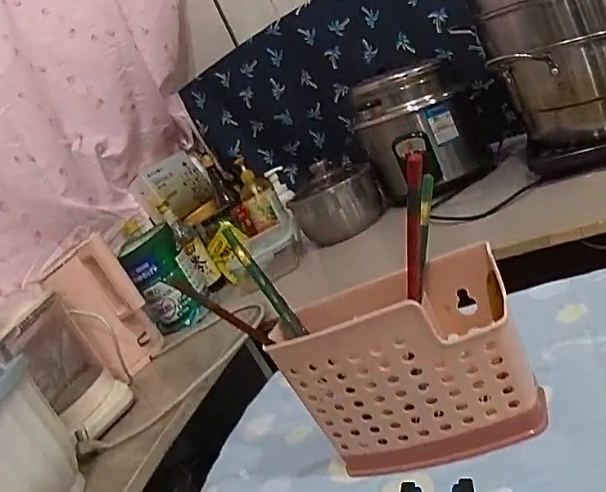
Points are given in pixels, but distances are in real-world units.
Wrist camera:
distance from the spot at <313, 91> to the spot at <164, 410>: 90.4 cm.
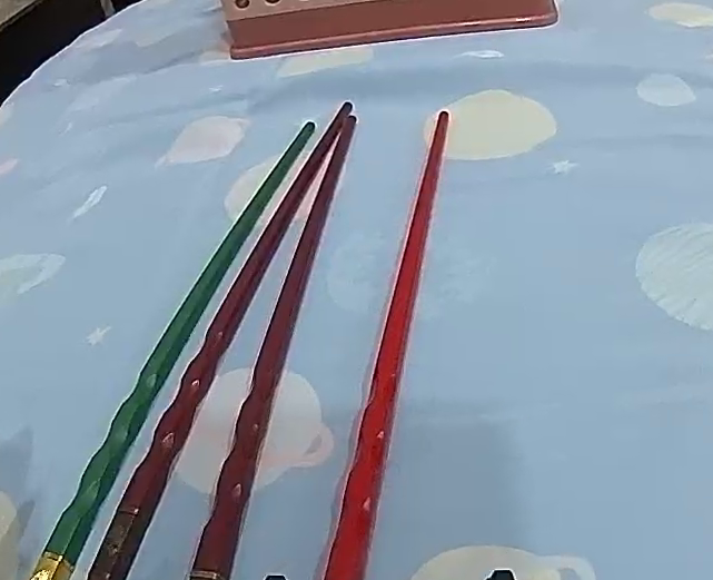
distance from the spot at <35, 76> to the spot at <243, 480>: 45.8 cm.
